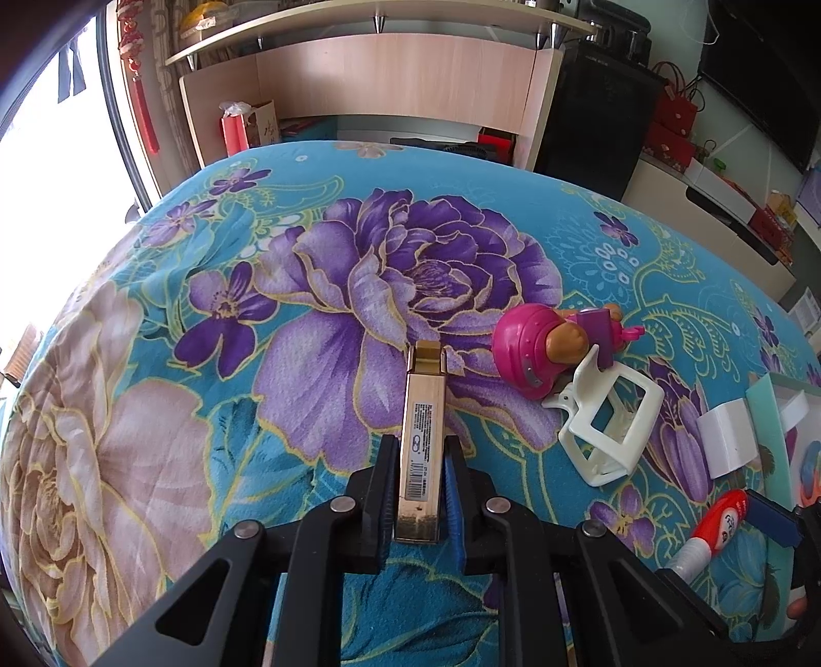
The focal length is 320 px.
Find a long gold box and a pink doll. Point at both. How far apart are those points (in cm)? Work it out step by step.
Long gold box: at (424, 436), depth ~ 10.9 cm
Pink doll: at (544, 349), depth ~ 11.9 cm
Gap in the image plane ~ 5.8 cm
Depth gap = 11.9 - 10.9 = 1.0 cm
Distance = sqrt(gap in the image plane**2 + depth gap**2) = sqrt(5.8**2 + 1.0**2) = 5.9 cm
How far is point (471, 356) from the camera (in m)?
0.154
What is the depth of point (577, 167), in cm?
88.5
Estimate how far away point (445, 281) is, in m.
0.179
